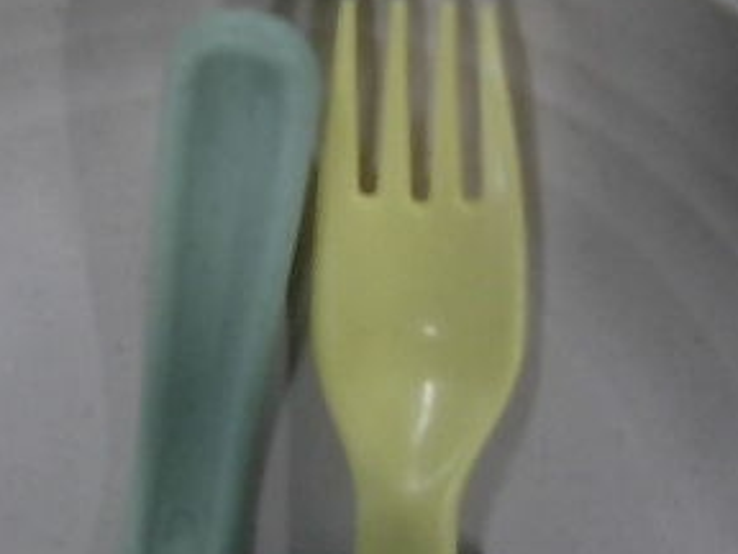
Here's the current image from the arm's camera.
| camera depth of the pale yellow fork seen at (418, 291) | 5.8 in |
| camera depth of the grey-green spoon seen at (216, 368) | 5.9 in |
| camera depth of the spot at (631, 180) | 5.9 in |
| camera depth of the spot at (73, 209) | 5.9 in |
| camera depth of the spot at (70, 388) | 6.1 in |
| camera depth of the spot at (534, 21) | 5.5 in |
